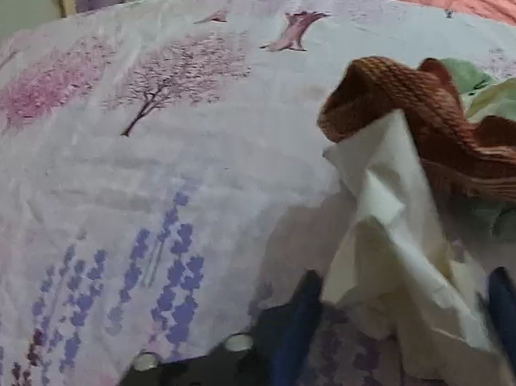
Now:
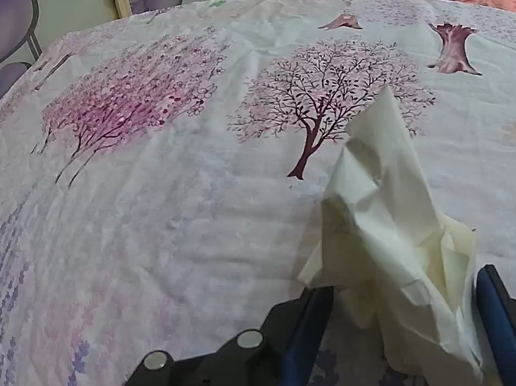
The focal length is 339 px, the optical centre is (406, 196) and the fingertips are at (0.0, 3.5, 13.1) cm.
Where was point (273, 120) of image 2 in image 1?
[127, 97]
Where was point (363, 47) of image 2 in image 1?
[218, 37]
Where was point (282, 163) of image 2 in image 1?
[122, 127]
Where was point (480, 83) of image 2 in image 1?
[299, 57]
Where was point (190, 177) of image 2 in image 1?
[66, 140]
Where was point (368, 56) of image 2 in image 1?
[217, 43]
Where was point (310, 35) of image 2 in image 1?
[183, 30]
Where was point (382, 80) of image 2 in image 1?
[216, 61]
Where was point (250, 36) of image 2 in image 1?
[142, 33]
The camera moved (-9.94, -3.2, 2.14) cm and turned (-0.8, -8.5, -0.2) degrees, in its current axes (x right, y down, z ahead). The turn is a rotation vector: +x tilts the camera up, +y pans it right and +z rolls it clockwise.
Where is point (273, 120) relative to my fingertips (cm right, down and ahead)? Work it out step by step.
In image 1: (127, 97)
Lens distortion: too large to triangulate
Depth by eye ≈ 18.3 cm
Right of the camera ≈ -7.8 cm
Down from the camera ≈ -4.4 cm
Offset = (right, down, depth) - fingertips = (-7.8, -4.4, 18.3) - (0.0, 3.5, 13.1) = (-7.8, -7.9, 5.2) cm
Between the fingers? no
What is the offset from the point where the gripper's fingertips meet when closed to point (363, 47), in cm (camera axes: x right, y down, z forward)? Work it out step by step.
In image 1: (218, 37)
Lens distortion: too large to triangulate
Depth by eye ≈ 24.5 cm
Right of the camera ≈ -3.3 cm
Down from the camera ≈ -11.6 cm
Offset = (right, down, depth) - fingertips = (-3.3, -11.6, 24.5) - (0.0, 3.5, 13.1) = (-3.3, -15.1, 11.4) cm
Between the fingers? no
